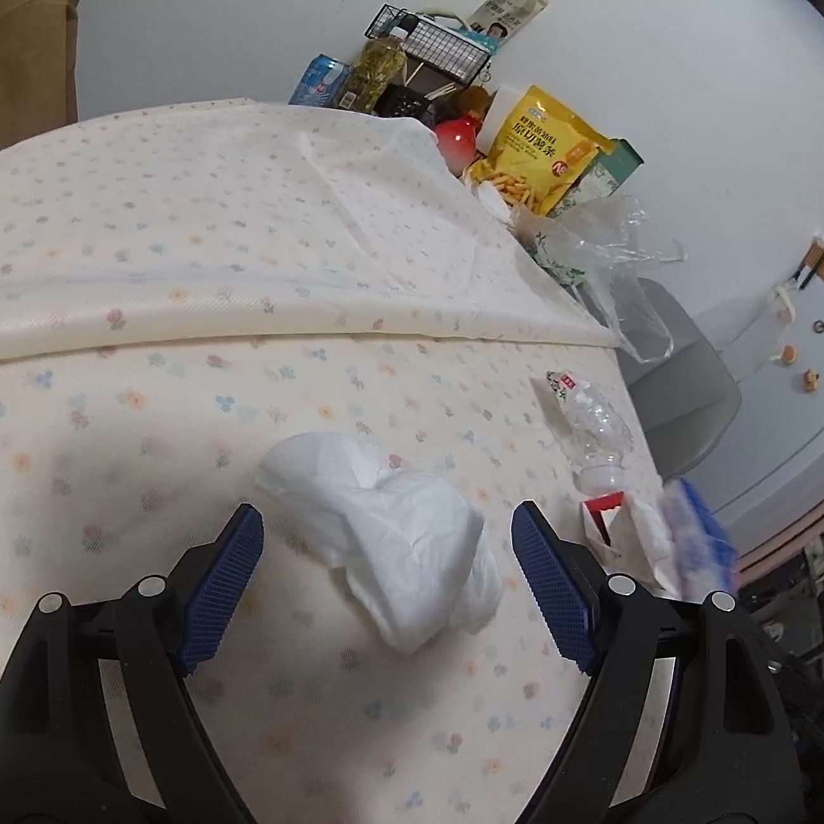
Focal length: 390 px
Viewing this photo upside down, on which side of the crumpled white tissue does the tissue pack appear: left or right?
left
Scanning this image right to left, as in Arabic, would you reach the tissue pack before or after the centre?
before
